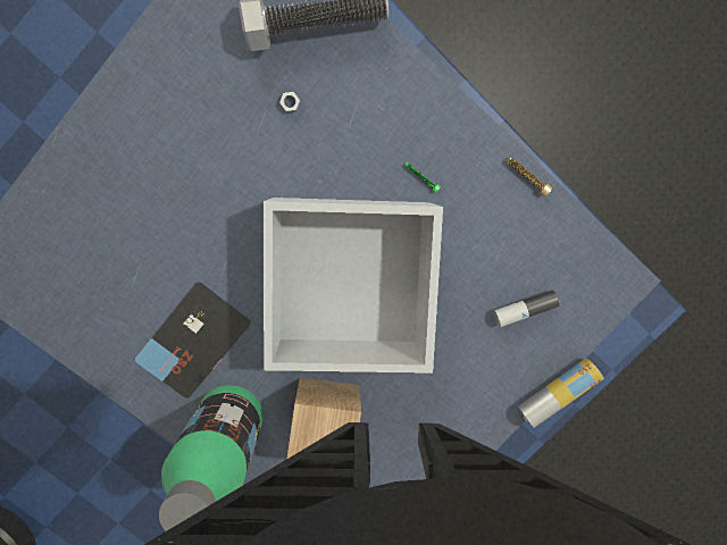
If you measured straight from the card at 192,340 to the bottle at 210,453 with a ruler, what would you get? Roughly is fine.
approx. 11 centimeters
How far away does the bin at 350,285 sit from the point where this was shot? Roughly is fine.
approx. 41 centimeters
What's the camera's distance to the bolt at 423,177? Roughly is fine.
approx. 39 centimeters
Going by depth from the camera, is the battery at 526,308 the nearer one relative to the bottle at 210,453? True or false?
false
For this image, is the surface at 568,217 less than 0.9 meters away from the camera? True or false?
true
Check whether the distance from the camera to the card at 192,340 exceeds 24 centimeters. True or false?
true
